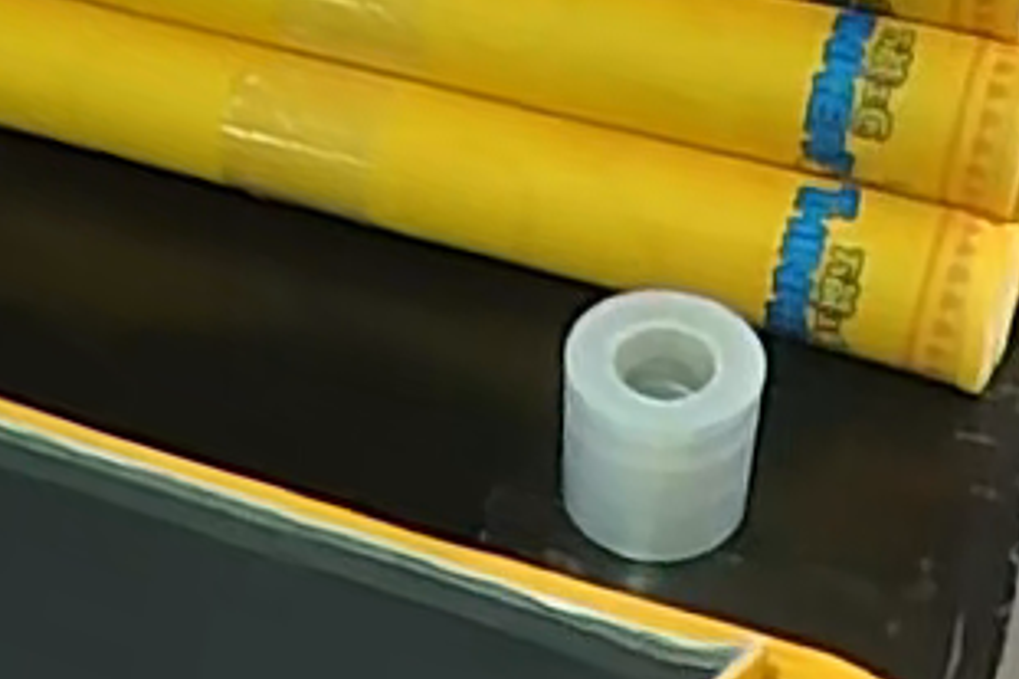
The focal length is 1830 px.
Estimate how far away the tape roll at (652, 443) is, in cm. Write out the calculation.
Endpoints: (664, 289), (664, 565)
Real size ≈ 9.1 cm
Size in the image = 565 - 289 = 276 px
Depth = focal length × real size / size in the image = 1830 × 9.1 / 276 = 60.3 cm
